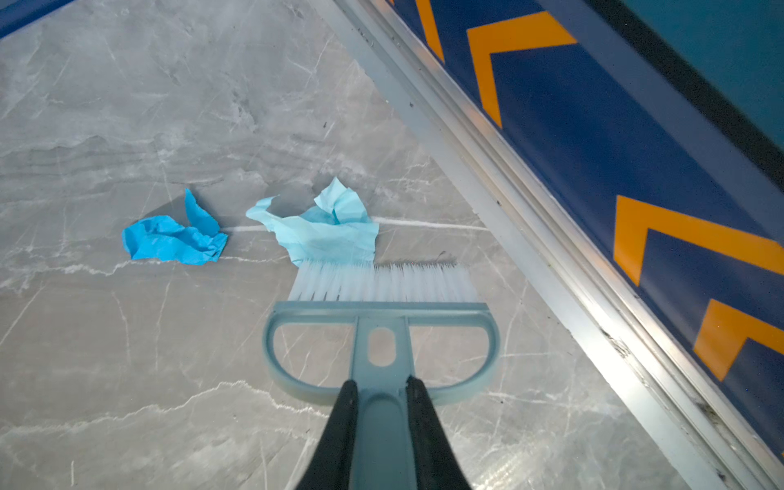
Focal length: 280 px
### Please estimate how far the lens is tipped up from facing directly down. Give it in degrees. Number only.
11

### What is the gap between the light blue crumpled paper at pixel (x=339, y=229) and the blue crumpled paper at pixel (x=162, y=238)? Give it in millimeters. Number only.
16

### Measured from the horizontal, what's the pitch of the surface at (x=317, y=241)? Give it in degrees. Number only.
17

